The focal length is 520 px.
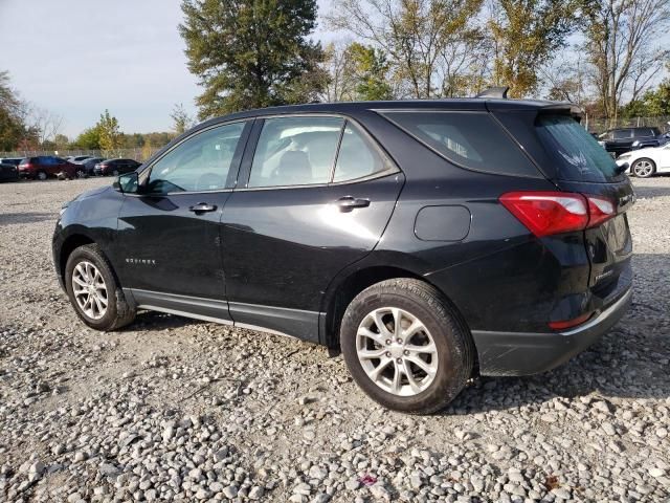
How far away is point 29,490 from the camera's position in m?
2.47

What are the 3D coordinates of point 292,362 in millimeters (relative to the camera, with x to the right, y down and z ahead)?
(-305, 795, 3770)

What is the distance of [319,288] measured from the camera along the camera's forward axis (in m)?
3.18

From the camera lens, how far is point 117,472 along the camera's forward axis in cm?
258

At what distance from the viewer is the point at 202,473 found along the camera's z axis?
256 centimetres

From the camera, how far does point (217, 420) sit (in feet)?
9.95

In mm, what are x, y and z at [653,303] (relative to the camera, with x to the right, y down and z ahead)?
(2796, 454, 4594)

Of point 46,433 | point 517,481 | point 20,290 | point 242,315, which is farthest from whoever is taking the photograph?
point 20,290

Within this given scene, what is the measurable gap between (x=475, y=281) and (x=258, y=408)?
1502 millimetres

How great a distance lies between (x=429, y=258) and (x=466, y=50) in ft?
60.3

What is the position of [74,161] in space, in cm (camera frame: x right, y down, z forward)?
(-1917, -660, 3859)

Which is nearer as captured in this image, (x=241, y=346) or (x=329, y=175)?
(x=329, y=175)

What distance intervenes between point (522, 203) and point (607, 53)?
42.5m

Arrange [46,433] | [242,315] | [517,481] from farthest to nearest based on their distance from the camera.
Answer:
[242,315] → [46,433] → [517,481]

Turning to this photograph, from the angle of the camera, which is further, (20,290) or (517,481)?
(20,290)

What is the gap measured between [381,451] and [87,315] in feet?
10.1

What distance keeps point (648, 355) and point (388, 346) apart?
6.39 ft

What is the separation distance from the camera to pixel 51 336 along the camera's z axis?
14.5 feet

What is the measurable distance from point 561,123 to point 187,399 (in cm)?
280

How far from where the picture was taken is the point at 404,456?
8.64ft

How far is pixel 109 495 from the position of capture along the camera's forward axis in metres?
2.42

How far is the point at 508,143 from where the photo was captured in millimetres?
2746

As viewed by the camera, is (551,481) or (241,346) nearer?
(551,481)
